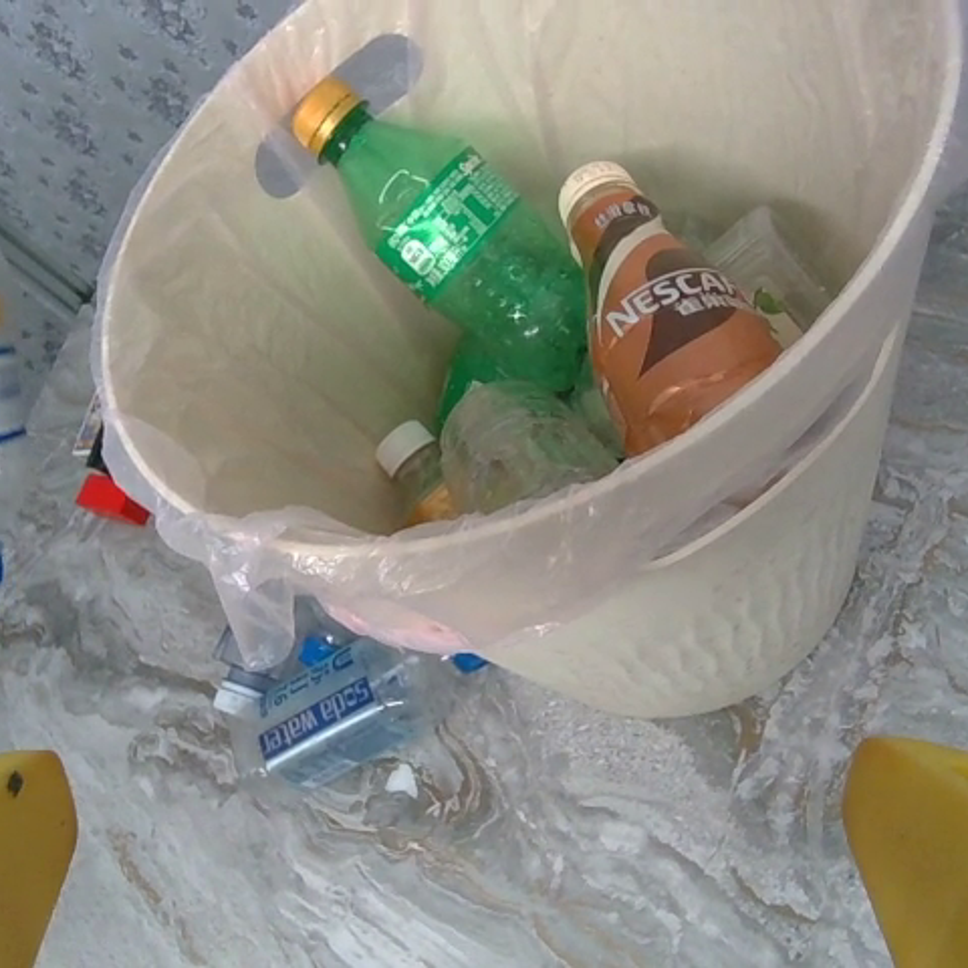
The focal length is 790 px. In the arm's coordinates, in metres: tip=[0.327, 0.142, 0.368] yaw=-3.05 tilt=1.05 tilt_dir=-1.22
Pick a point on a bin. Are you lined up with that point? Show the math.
Bin: at (261, 351)
Going straight down, the gripper lands at: (770, 912)
Error right in the picture ≈ -0.139 m
Error up in the picture ≈ 0.207 m
Picture right, in the arm's axes = (cos(yaw), sin(yaw)) = (cos(-3.05), sin(-3.05)) = (-0.996, -0.091)
Picture up, in the arm's axes = (-sin(yaw), cos(yaw)) = (0.091, -0.996)
Move = error right · picture right + error up · picture up = -0.139 · (-0.996, -0.091) + 0.207 · (0.091, -0.996) = (0.157, -0.194) m
Target = tip + move = (0.327, 0.142) + (0.157, -0.194) = (0.484, -0.052) m
Length of the move = √(0.157² + (-0.194)²) = 0.250 m
Lined up (within 0.02 m)? 0.250 ≥ 0.02, so no
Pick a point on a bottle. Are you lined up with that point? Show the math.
Bottle: at (444, 222)
Going straight down, the gripper lands at: (770, 912)
Error right in the picture ≈ -0.048 m
Error up in the picture ≈ 0.232 m
Picture right, in the arm's axes = (cos(yaw), sin(yaw)) = (cos(-3.05), sin(-3.05)) = (-0.996, -0.091)
Picture up, in the arm's axes = (-sin(yaw), cos(yaw)) = (0.091, -0.996)
Move = error right · picture right + error up · picture up = -0.048 · (-0.996, -0.091) + 0.232 · (0.091, -0.996) = (0.069, -0.227) m
Target = tip + move = (0.327, 0.142) + (0.069, -0.227) = (0.396, -0.085) m
Length of the move = √(0.069² + (-0.227)²) = 0.237 m
Lined up (within 0.02 m)? 0.237 ≥ 0.02, so no
